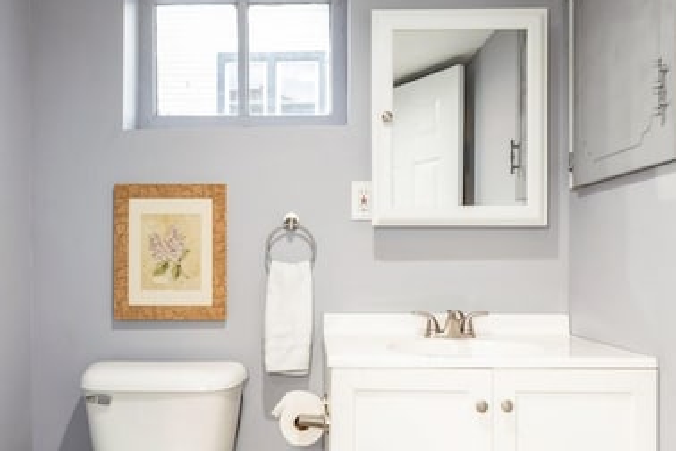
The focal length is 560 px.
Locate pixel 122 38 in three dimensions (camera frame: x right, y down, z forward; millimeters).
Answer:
(-734, -630, 1865)

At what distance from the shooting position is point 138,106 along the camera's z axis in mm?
1987

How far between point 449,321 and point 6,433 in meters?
1.44

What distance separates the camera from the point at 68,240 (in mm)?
1812

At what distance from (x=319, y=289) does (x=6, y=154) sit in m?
1.08

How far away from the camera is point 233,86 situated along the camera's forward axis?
80.4 inches

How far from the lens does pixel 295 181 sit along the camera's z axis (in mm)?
1876

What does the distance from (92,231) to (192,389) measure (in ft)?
2.17

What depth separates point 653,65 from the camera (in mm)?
1414

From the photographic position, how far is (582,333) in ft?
5.90

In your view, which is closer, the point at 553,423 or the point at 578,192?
the point at 553,423

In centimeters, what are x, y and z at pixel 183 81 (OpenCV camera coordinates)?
(-58, -53, 204)

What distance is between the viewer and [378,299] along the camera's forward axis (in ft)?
6.12

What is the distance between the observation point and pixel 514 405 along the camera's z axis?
54.9 inches

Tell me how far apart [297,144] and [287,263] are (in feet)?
1.32

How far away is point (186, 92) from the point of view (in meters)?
2.04

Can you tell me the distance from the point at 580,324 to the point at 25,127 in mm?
1910

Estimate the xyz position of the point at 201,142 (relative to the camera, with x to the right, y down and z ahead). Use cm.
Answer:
(-47, -28, 186)

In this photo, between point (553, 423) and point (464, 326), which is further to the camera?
point (464, 326)

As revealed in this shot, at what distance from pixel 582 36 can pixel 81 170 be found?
1.65m

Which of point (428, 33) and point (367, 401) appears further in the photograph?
point (428, 33)
